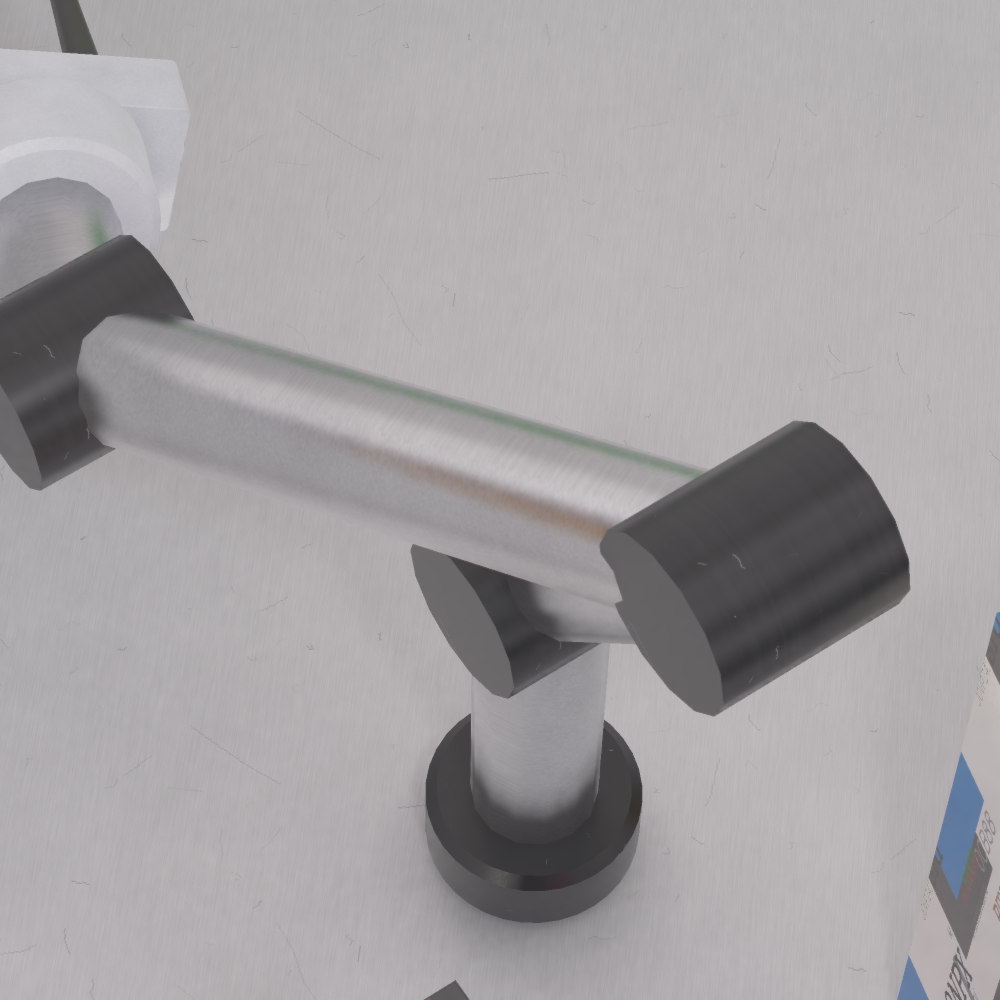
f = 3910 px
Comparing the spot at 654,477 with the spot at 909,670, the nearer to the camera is the spot at 654,477.
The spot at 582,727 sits 130 cm from the camera.
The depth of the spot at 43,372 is 120 cm.
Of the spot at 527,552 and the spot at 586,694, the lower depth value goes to the spot at 527,552.
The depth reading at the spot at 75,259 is 124 cm.
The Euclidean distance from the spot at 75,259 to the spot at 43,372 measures 5 cm.
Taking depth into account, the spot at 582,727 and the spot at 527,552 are 21 cm apart.
